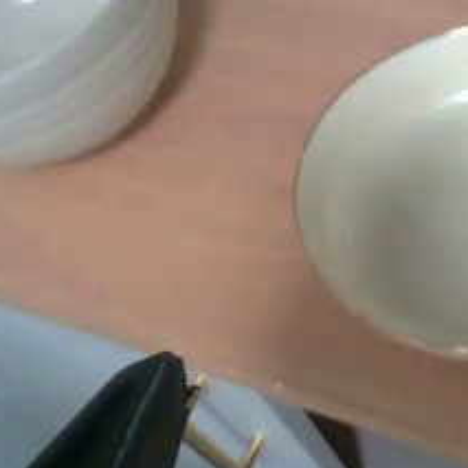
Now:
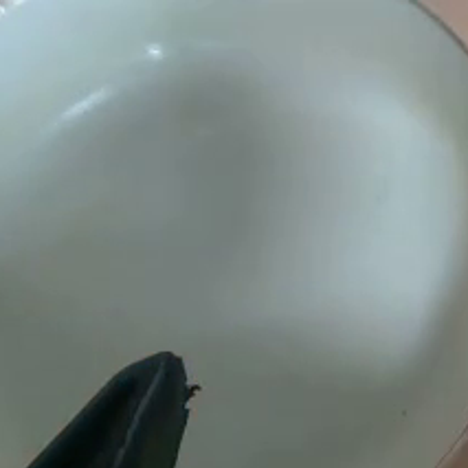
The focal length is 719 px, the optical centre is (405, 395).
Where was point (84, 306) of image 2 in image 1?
[416, 208]
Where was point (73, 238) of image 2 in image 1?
[422, 170]
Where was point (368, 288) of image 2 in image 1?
out of view
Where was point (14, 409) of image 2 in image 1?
[365, 248]
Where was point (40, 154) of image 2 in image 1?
[420, 120]
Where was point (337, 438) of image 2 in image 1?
out of view
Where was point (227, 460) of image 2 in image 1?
out of view
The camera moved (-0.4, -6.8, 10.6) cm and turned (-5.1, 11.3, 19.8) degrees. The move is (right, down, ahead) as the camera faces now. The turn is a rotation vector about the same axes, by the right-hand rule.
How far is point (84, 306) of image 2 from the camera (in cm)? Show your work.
In image 1: (416, 208)
Lens distortion: small
Corrected for the turn = (416, 208) rotated by (5.1, -11.3, -19.8) degrees = (194, 166)
Disparity in y = 166 - 306 = -140 px
Pixels from centre = 166 - 395 = -229 px
Depth = (focal length * move down - pixels from centre * move ahead) / disparity = (719 * (-6.8) - (-229) * 10.6) / (-140) = (-4889.2 - (-2427.4)) / (-140) = -2461.8 / (-140) = 17.6 cm
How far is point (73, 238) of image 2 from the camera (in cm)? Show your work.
In image 1: (422, 170)
Lens distortion: small
Corrected for the turn = (422, 170) rotated by (5.1, -11.3, -19.8) degrees = (186, 125)
Disparity in x = 186 - 73 = 113 px
Pixels from centre = 186 - 405 = -219 px
Depth = (focal length * move right - pixels from centre * move ahead) / disparity = (719 * (-0.4) - (-219) * 10.6) / 113 = (-287.6 - (-2321.4)) / 113 = 2033.8 / 113 = 18.0 cm
